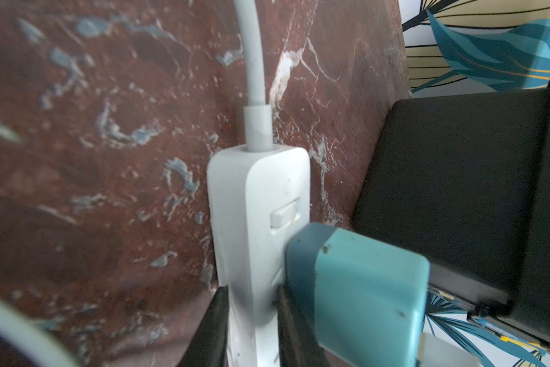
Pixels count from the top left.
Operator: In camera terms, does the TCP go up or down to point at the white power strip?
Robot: Up.
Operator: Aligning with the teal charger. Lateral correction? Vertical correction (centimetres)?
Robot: 3.6 centimetres to the right and 2.3 centimetres up.
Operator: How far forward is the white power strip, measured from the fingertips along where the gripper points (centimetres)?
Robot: Around 0.6 centimetres.
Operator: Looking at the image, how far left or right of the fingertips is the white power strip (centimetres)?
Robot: 0.3 centimetres to the right.
